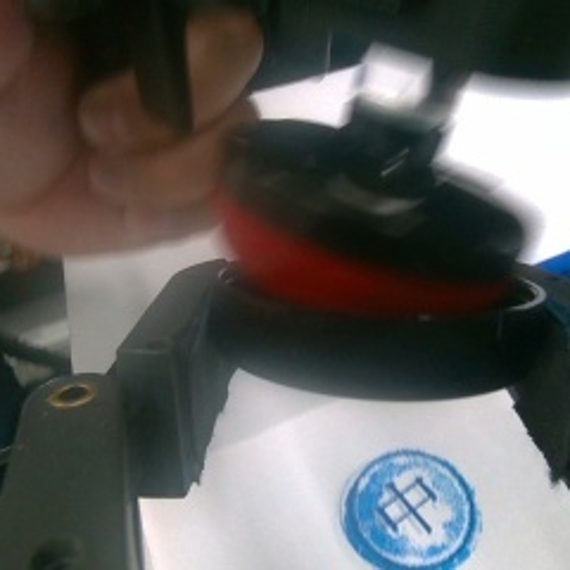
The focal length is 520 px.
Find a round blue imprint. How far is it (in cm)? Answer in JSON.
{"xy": [412, 516], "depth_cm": 16.4}
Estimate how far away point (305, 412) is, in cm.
19.9
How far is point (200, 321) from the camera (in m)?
0.080
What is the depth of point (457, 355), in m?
0.076
